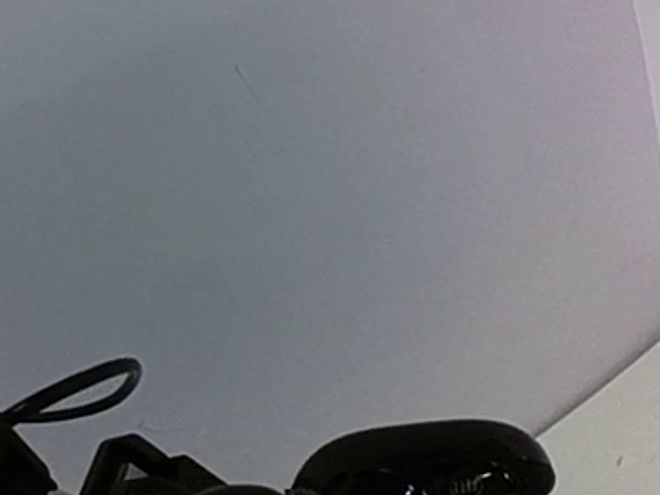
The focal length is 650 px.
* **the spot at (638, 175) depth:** 25 in
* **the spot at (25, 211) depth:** 15 in
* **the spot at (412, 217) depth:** 20 in
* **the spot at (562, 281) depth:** 24 in
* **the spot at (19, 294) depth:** 16 in
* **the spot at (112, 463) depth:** 8 in
